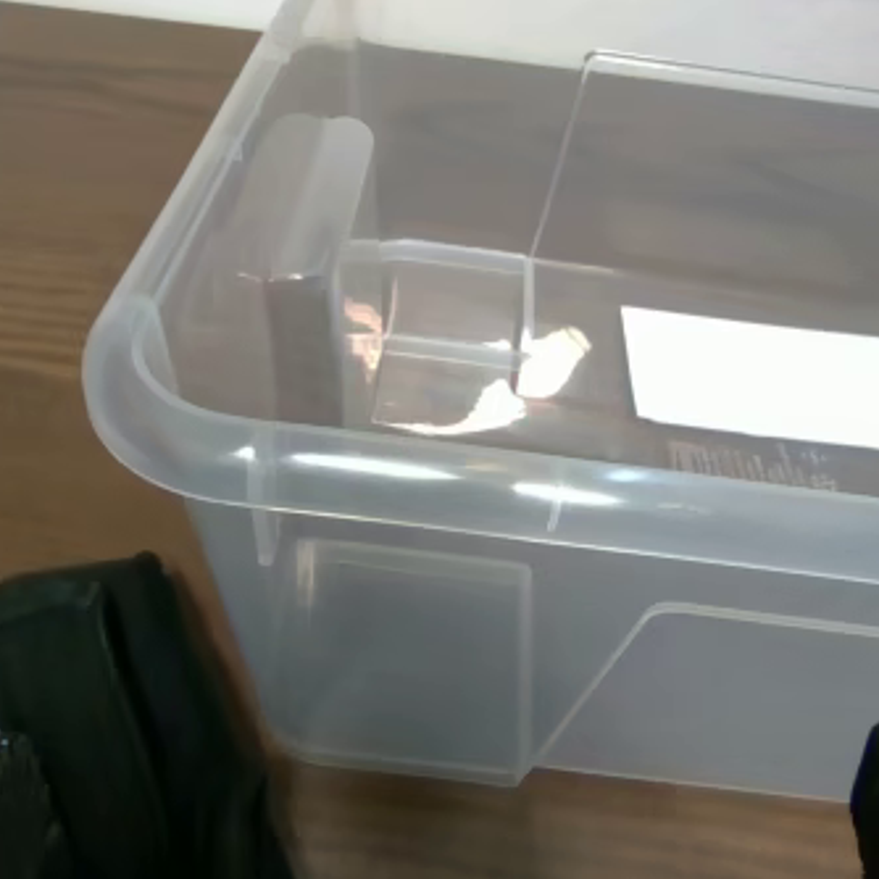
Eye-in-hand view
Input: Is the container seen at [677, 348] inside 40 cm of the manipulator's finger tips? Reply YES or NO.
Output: YES.
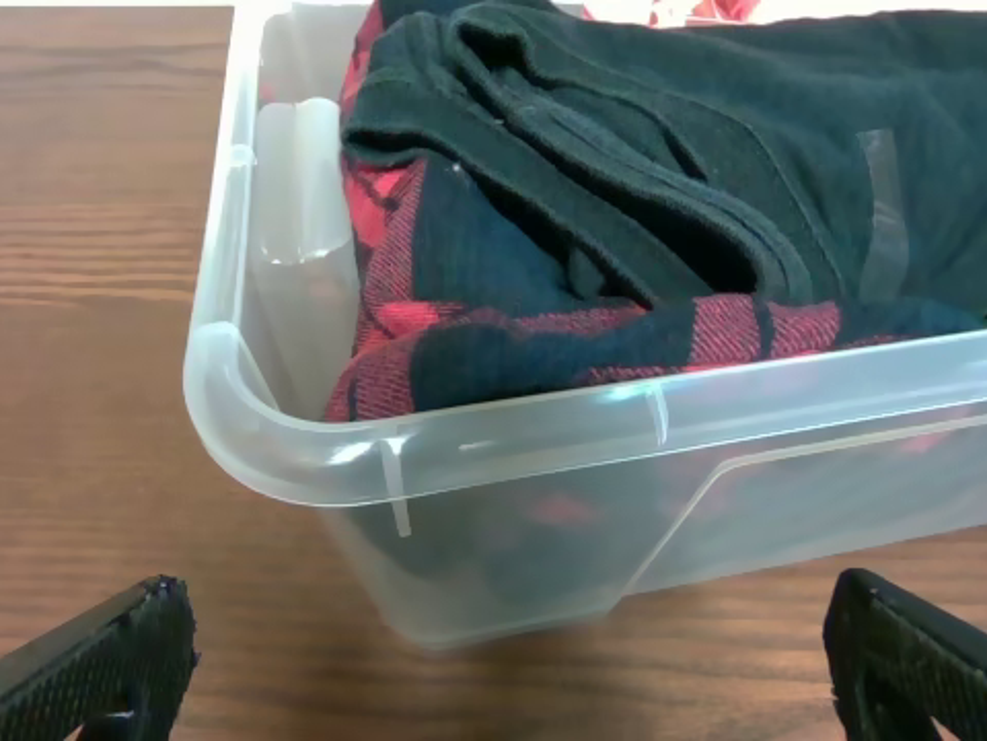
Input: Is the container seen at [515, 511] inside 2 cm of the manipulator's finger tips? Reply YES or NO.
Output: NO.
